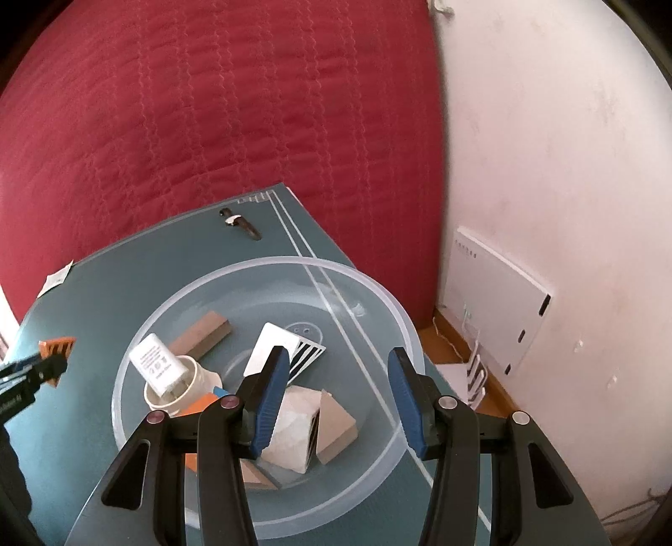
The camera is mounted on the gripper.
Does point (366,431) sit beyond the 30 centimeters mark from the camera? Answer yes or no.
no
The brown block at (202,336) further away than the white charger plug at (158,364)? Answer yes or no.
yes
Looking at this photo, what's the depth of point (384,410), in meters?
roughly 0.147 meters
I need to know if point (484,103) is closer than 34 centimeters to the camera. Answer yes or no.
no
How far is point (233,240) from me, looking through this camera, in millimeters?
roughly 359 millimeters
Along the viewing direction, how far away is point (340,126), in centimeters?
roughly 54.2 centimeters
